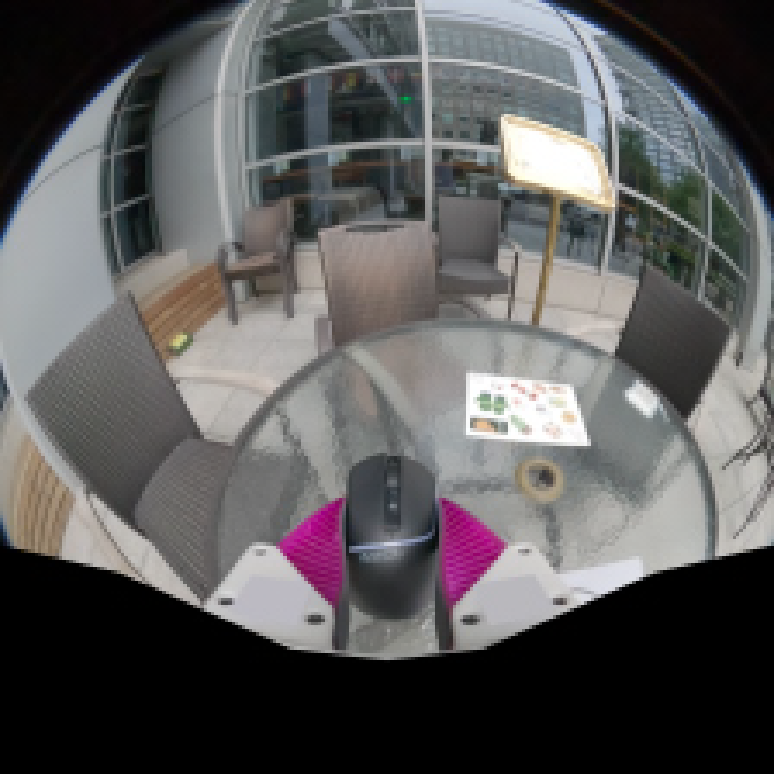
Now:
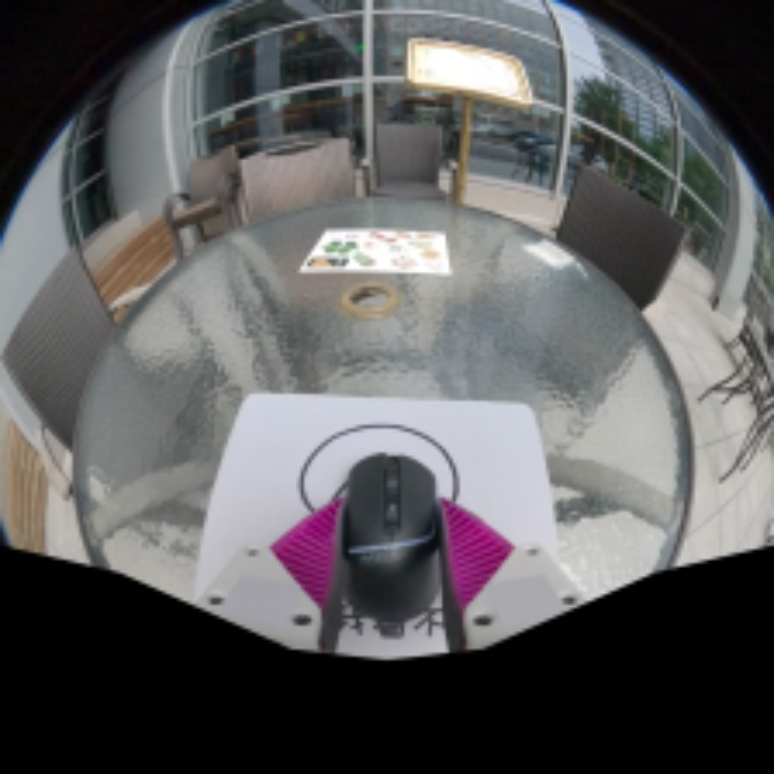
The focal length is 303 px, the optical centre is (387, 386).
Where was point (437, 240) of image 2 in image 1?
[567, 395]
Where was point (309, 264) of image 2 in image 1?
[471, 425]
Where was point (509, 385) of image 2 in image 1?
[631, 546]
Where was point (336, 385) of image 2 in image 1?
hidden
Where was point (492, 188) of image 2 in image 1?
[544, 267]
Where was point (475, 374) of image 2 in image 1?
[614, 543]
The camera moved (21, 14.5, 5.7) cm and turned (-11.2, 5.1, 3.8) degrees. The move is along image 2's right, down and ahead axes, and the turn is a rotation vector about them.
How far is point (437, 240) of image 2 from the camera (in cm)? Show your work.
Match in image 1: (567, 395)
Lens distortion: too large to triangulate
Estimated depth ≈ 46.7 cm
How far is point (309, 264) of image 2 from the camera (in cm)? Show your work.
Match in image 1: (471, 425)
Lens distortion: too large to triangulate
Estimated depth ≈ 41.8 cm
